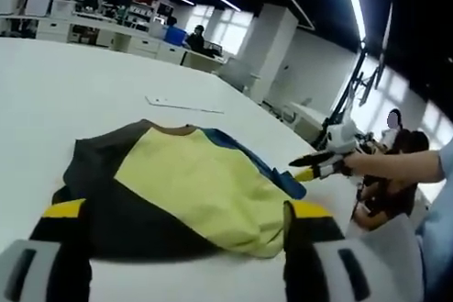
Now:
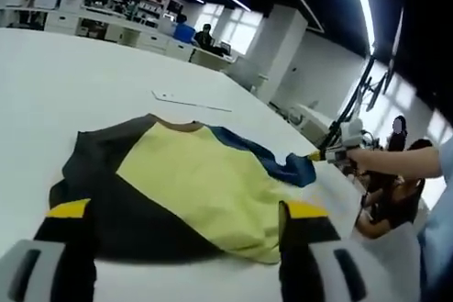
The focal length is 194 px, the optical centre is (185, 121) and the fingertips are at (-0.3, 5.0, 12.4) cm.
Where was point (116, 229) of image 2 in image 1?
[117, 231]
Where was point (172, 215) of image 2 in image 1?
[169, 215]
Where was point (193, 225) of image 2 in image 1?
[189, 224]
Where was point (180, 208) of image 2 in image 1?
[176, 209]
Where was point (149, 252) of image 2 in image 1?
[149, 251]
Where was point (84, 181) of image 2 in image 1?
[85, 187]
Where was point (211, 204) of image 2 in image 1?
[206, 203]
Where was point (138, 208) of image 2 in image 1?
[135, 210]
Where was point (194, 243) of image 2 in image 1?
[190, 241]
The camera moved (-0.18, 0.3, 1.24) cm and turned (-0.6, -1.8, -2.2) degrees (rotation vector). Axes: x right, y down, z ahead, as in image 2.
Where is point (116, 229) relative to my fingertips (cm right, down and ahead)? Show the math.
Same point in image 1: (117, 231)
Lens distortion: too large to triangulate
Estimated depth: about 16.0 cm
Right of the camera: about -6.7 cm
Down from the camera: about 10.6 cm
From the fingertips = (right, down, depth) - fingertips = (-6.7, 10.6, 16.0) - (-0.3, 5.0, 12.4) = (-6.4, 5.6, 3.6) cm
Between the fingers? no
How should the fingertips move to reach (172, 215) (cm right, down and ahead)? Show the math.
Same point in image 1: (169, 215)
Lens distortion: small
With the camera's turn undone = (169, 215) rotated by (0.6, 1.8, 2.2) degrees = (172, 212)
Parallax in y = 212 - 215 = -3 px, too small to triangulate
Estimated depth: about 19.6 cm
Right of the camera: about -1.4 cm
Down from the camera: about 10.3 cm
From the fingertips = (right, down, depth) - fingertips = (-1.4, 10.3, 19.6) - (-0.3, 5.0, 12.4) = (-1.1, 5.3, 7.2) cm
Between the fingers? no
